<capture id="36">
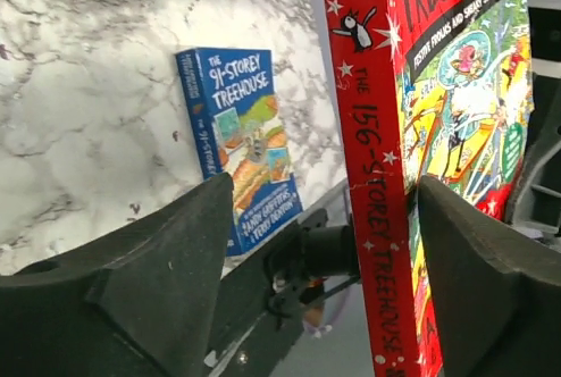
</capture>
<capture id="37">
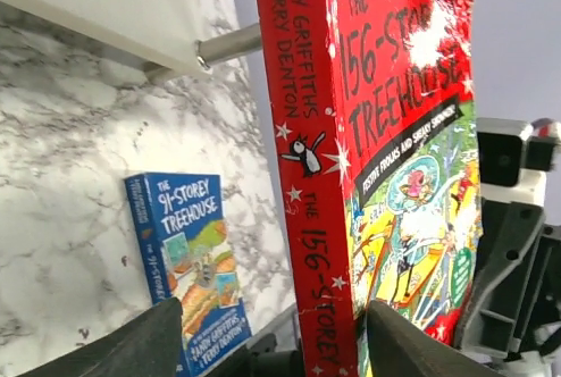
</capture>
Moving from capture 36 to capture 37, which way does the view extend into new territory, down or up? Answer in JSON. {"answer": "up"}
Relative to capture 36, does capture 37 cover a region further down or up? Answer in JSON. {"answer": "up"}
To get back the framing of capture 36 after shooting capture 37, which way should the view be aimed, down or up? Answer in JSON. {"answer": "down"}
